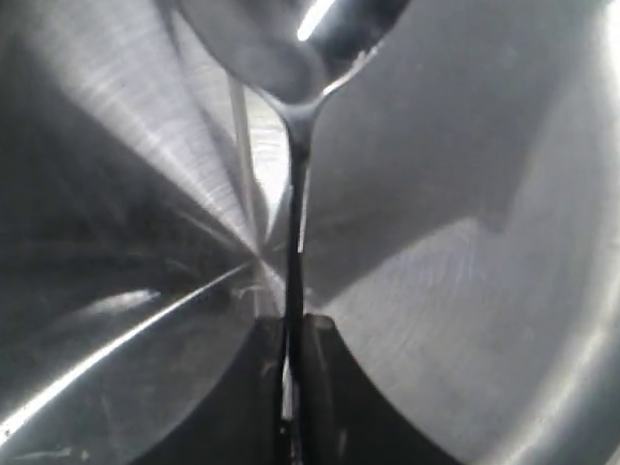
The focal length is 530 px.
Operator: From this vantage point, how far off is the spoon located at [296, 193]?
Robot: 13.5 centimeters.
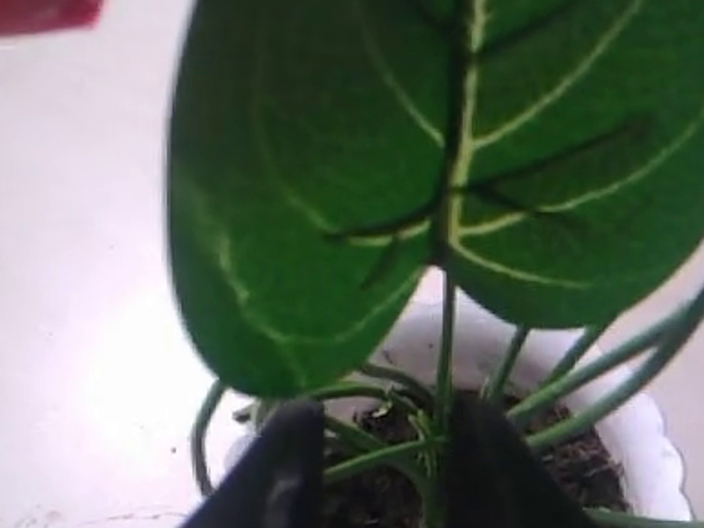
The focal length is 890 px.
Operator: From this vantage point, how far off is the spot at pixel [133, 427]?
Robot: 39.0 centimeters.
